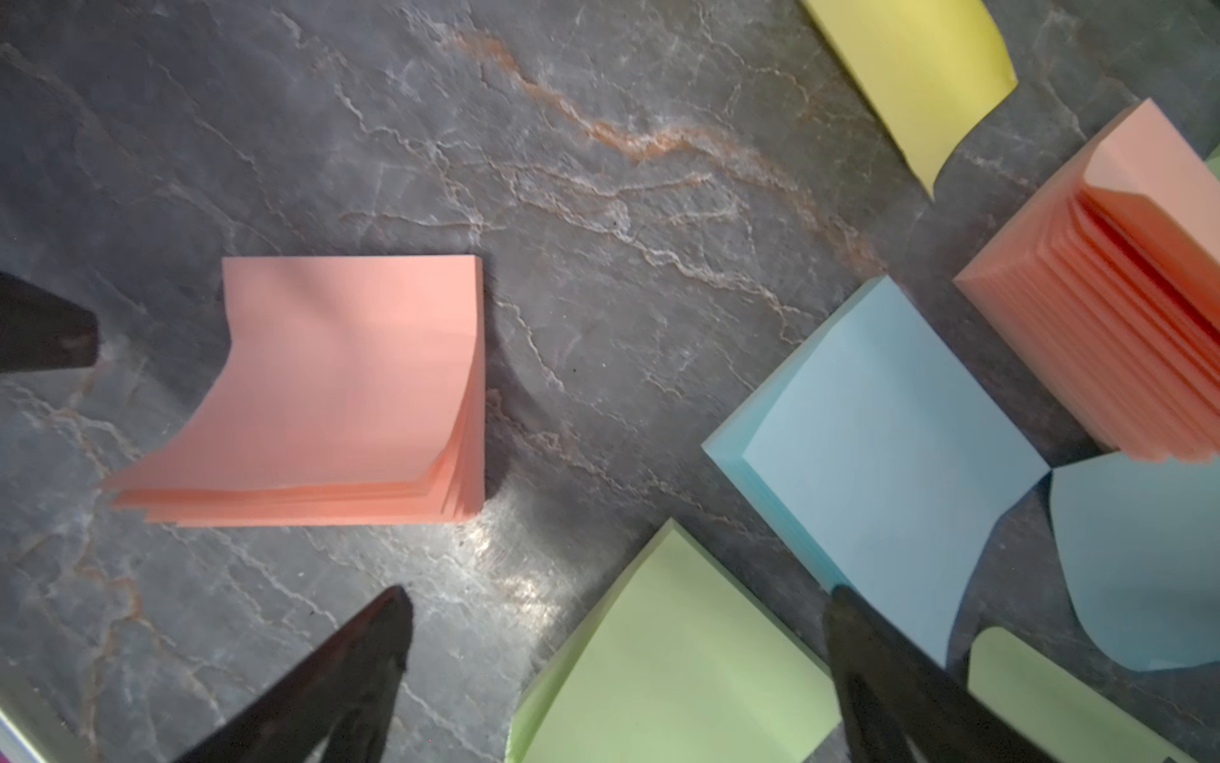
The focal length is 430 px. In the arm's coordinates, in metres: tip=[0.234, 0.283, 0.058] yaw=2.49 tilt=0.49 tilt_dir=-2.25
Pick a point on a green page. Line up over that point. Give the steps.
Green page: pixel (680, 676)
Where the gripper would land: (613, 538)
Offset right in the image ≈ 0.021 m
Offset up in the image ≈ -0.036 m
Image right, in the arm's axes = (cos(yaw), sin(yaw)) = (cos(2.49), sin(2.49)) = (-0.795, 0.606)
Image up, in the arm's axes = (-sin(yaw), cos(yaw)) = (-0.606, -0.795)
Move = offset right · image right + offset up · image up = 0.021 · (-0.795, 0.606) + (-0.036) · (-0.606, -0.795) = (0.005, 0.041) m
New position = tip + move = (0.234, 0.283) + (0.005, 0.041) = (0.239, 0.324) m
Length of the move = √(0.005² + 0.041²) = 0.041 m
Lined up already (within 0.02 m)? 0.041 ≥ 0.02, so no
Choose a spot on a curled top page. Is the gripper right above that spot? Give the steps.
Curled top page: pixel (921, 51)
Where the gripper would land: (613, 538)
Offset right in the image ≈ 0.098 m
Offset up in the image ≈ 0.149 m
Image right, in the arm's axes = (cos(yaw), sin(yaw)) = (cos(2.49), sin(2.49)) = (-0.795, 0.606)
Image up, in the arm's axes = (-sin(yaw), cos(yaw)) = (-0.606, -0.795)
Move = offset right · image right + offset up · image up = 0.098 · (-0.795, 0.606) + 0.149 · (-0.606, -0.795) = (-0.168, -0.059) m
New position = tip + move = (0.234, 0.283) + (-0.168, -0.059) = (0.066, 0.224) m
Length of the move = √((-0.168)² + (-0.059)²) = 0.178 m
Lined up (within 0.02 m)? 0.178 ≥ 0.02, so no
